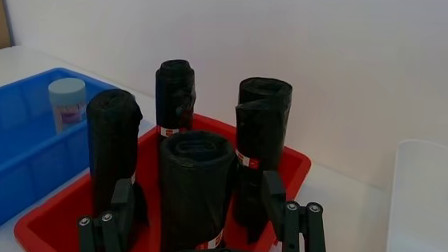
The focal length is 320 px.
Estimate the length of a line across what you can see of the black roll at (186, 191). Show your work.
True size: about 4.6 cm
Endpoints: (161, 192), (230, 191)
Size in pixels = sqrt((230 - 161)^2 + (192 - 191)^2) = 69 px
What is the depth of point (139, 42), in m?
0.572
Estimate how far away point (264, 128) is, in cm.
28.0
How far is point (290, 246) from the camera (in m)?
0.123
